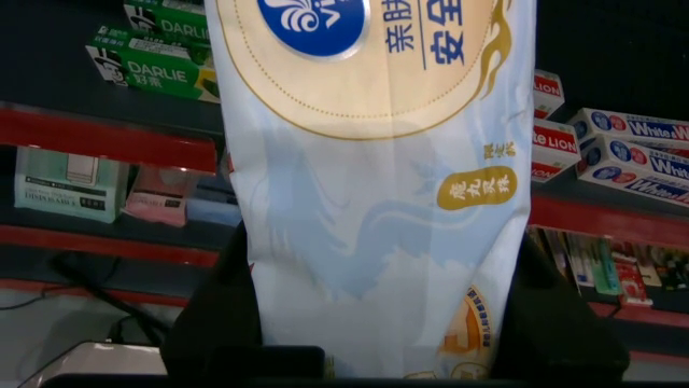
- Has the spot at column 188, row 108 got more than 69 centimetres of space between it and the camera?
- no
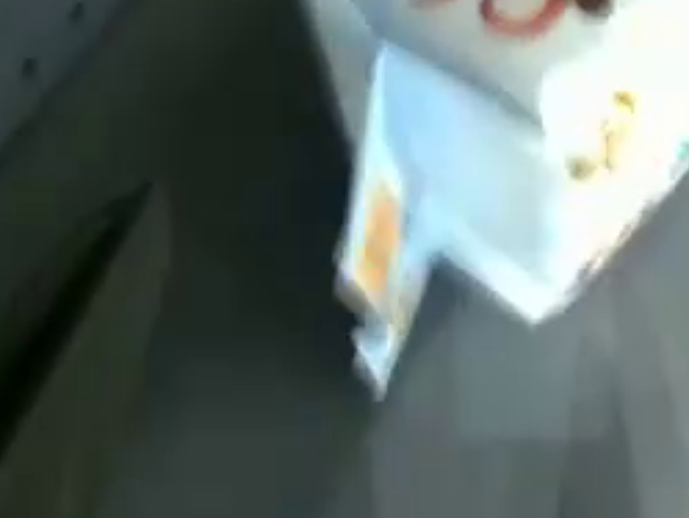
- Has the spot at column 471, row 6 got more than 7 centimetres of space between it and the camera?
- yes
